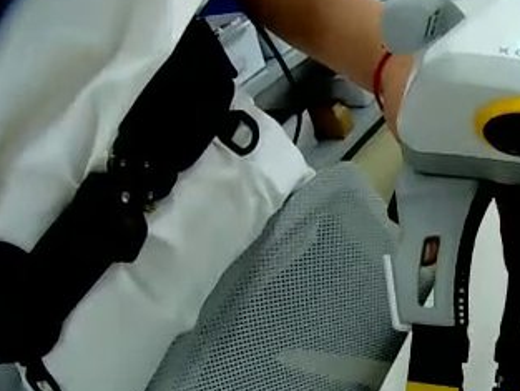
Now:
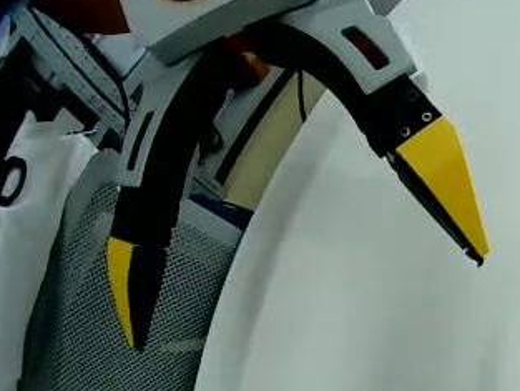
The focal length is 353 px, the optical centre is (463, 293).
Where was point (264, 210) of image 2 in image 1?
hidden
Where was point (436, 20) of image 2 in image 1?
out of view
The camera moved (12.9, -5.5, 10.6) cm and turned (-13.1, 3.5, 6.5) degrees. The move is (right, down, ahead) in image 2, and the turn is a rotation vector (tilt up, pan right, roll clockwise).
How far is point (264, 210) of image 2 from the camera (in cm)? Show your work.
In image 1: hidden, so can't triangulate
Depth by eye ≈ 25.0 cm
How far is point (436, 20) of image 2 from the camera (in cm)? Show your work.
In image 1: out of view, so can't triangulate
Depth by eye ≈ 30.6 cm
